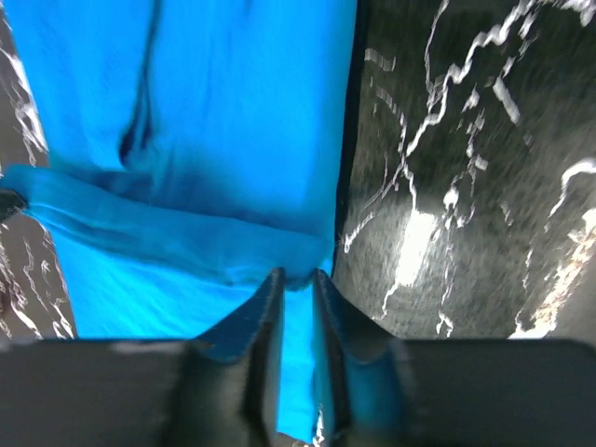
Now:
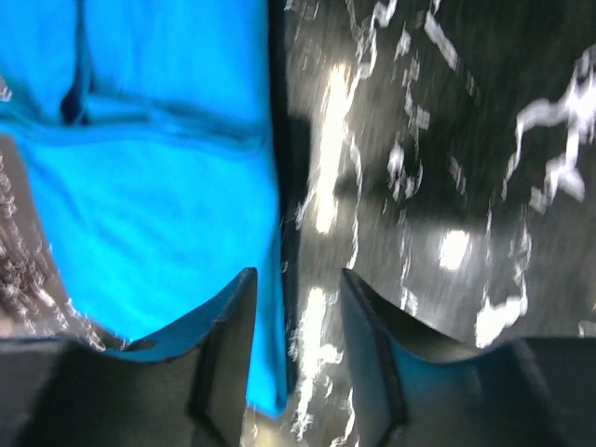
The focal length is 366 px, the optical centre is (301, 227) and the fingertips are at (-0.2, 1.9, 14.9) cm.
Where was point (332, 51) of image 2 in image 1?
[404, 99]
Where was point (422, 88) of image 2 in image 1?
[484, 137]
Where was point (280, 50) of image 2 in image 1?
[356, 95]
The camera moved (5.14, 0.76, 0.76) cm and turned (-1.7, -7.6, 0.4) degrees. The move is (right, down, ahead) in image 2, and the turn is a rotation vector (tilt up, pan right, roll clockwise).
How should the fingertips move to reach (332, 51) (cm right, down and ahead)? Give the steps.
In image 1: (404, 99)
Lens distortion: small
With the camera's turn undone = (404, 99) rotated by (1.7, 7.6, -0.4) degrees = (459, 79)
Parallax in x = 459 - 332 = 127 px
Pixels from centre = 459 - 301 = 158 px
Depth = (focal length * move right - pixels from centre * move ahead) / parallax = (366 * 5.14 - 158 * 0.76) / 127 = (1881.24 - 120.08) / 127 = 1761.16 / 127 = 13.9 cm
Right of the camera = (x - centre x) * depth / focal length = (332 - 301) * 13.9 / 366 = 1.2 cm
Down from the camera = (y - centre y) * depth / focal length = (51 - 227) * 13.9 / 366 = -6.7 cm
From the fingertips = (right, down, depth) - fingertips = (1.2, -6.7, 13.9) - (-0.2, 1.9, 14.9) = (1.4, -8.6, -1.0) cm
Between the fingers? no
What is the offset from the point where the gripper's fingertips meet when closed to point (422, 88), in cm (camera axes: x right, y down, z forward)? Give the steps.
In image 1: (484, 137)
Lens distortion: small
With the camera's turn undone = (484, 137) rotated by (1.7, 7.6, -0.4) degrees = (551, 116)
Parallax in x = 551 - 422 = 129 px
Pixels from centre = 551 - 301 = 250 px
Depth = (focal length * move right - pixels from centre * move ahead) / parallax = (366 * 5.14 - 250 * 0.76) / 129 = (1881.24 - 190) / 129 = 1691.24 / 129 = 13.1 cm
Right of the camera = (x - centre x) * depth / focal length = (422 - 301) * 13.1 / 366 = 4.3 cm
Down from the camera = (y - centre y) * depth / focal length = (88 - 227) * 13.1 / 366 = -5.0 cm
From the fingertips = (right, down, depth) - fingertips = (4.3, -5.0, 13.1) - (-0.2, 1.9, 14.9) = (4.5, -6.9, -1.8) cm
Between the fingers? no
